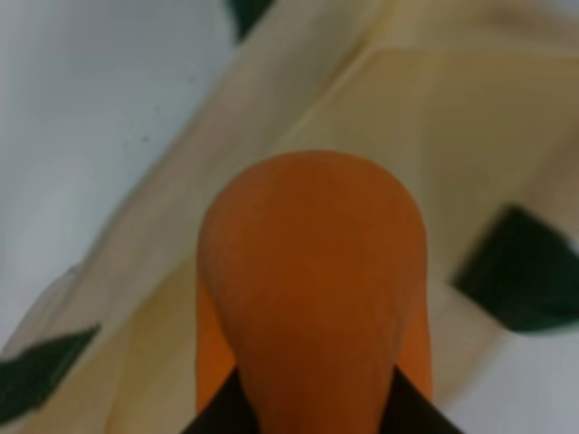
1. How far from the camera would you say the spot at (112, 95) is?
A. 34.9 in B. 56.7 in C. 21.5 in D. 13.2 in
D. 13.2 in
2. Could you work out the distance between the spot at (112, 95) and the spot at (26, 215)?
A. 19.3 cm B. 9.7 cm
B. 9.7 cm
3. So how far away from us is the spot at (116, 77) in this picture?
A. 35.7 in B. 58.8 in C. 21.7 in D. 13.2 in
D. 13.2 in
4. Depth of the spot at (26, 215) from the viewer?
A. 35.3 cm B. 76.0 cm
A. 35.3 cm
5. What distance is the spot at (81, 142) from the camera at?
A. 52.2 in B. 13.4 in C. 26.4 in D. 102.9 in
B. 13.4 in
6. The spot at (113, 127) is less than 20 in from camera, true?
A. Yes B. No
A. Yes
